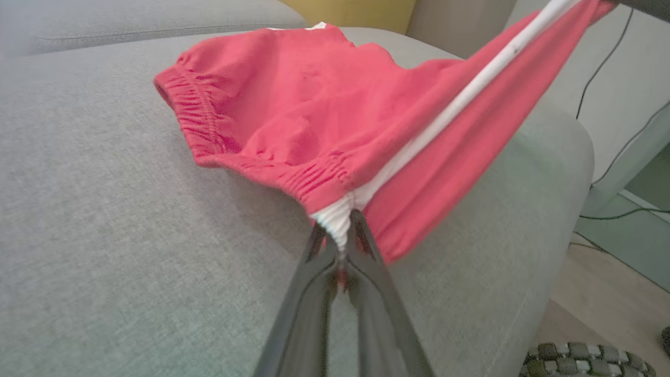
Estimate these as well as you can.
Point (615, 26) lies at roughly 73.8 cm from the camera.
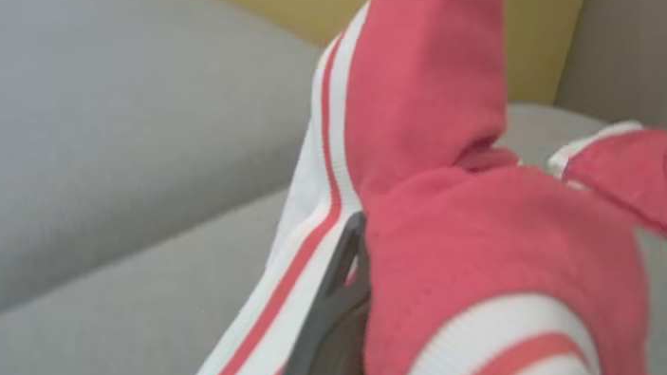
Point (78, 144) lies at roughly 51.9 cm from the camera.
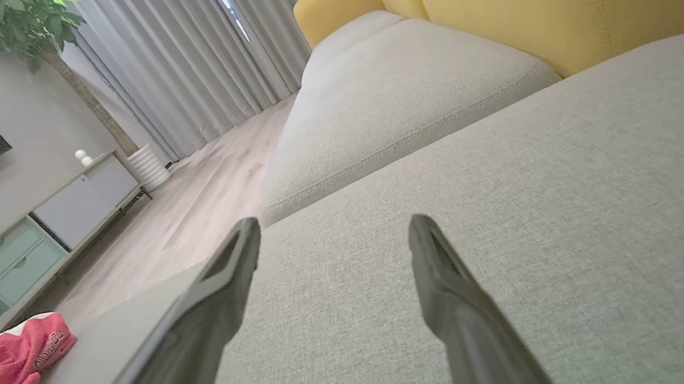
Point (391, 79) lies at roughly 78.3 cm from the camera.
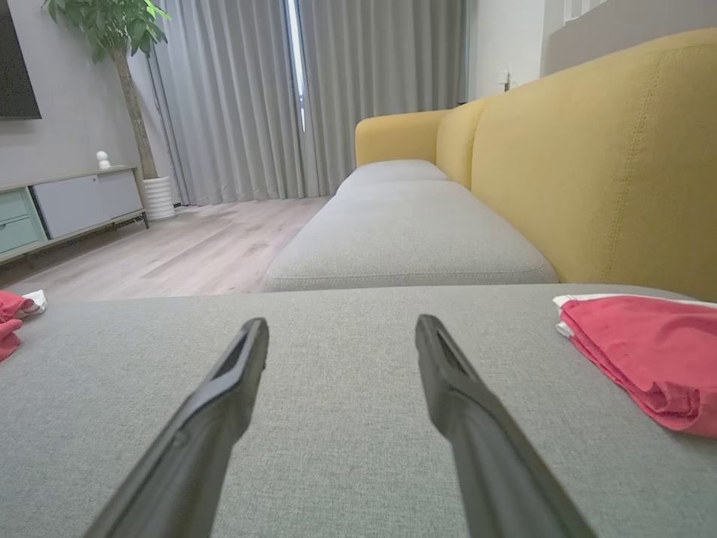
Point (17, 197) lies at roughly 188.5 cm from the camera.
